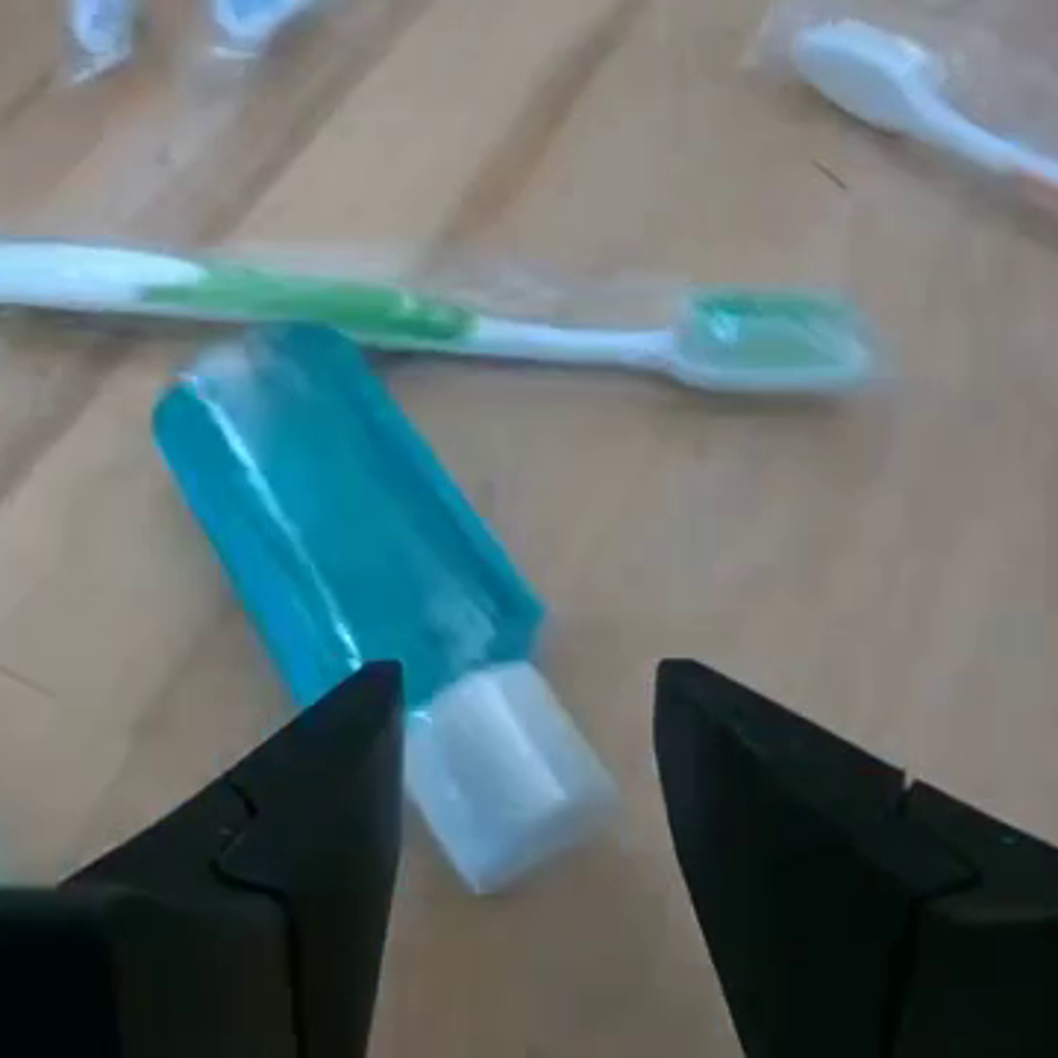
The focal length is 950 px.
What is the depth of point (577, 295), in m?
0.178
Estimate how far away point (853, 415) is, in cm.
15.9
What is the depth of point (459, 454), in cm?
16.1
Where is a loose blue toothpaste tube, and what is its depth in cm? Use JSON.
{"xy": [354, 589], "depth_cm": 12.9}
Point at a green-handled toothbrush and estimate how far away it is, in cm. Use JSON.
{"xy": [371, 304], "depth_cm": 17.1}
